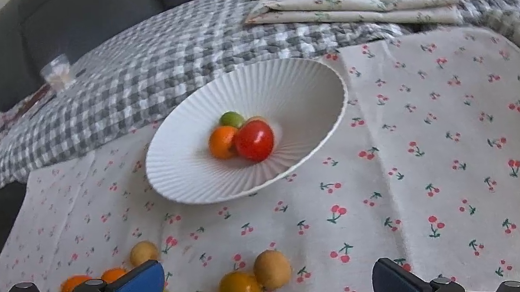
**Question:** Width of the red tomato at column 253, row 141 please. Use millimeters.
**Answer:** about 37mm

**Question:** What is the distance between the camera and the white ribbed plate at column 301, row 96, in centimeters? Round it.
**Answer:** about 34cm

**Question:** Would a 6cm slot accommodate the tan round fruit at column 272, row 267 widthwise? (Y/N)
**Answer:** Y

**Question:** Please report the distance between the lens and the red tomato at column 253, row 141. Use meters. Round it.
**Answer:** about 0.30m

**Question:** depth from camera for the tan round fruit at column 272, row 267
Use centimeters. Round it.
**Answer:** about 22cm

